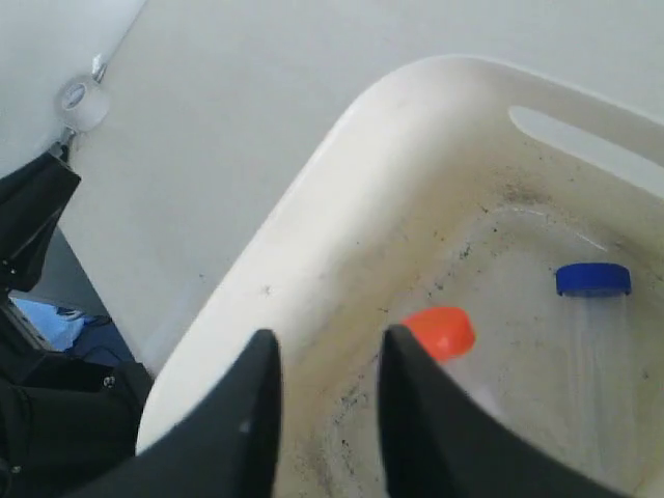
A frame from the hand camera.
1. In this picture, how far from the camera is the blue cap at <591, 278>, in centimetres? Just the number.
27.2
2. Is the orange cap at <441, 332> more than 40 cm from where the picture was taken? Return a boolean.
false
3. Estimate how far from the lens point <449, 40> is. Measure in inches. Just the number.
15.6
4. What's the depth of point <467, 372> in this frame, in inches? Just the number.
11.8
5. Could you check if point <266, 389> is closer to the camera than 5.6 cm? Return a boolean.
false
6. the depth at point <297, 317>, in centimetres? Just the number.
28.5
